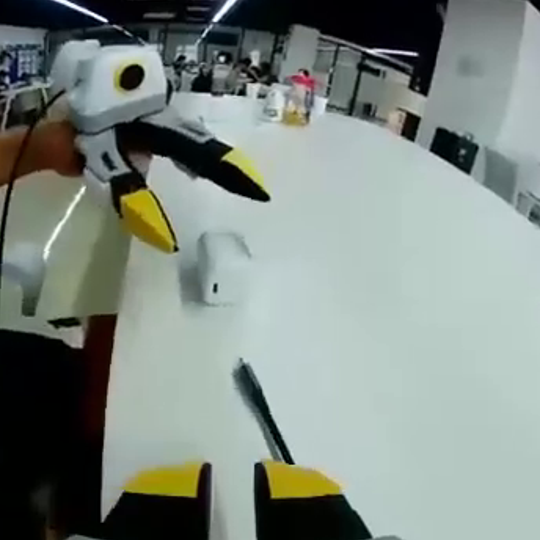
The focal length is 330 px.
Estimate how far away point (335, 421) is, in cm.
17.9
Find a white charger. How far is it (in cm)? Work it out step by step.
Pixel: (225, 258)
Opposite edges: (225, 233), (225, 305)
Size in pixels = 305 - 233 = 72 px
True size ≈ 5.1 cm
Depth = focal length * true size / size in pixels = 330 * 5.1 / 72 = 23.4 cm
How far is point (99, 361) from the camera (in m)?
0.361
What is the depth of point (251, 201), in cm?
38.6
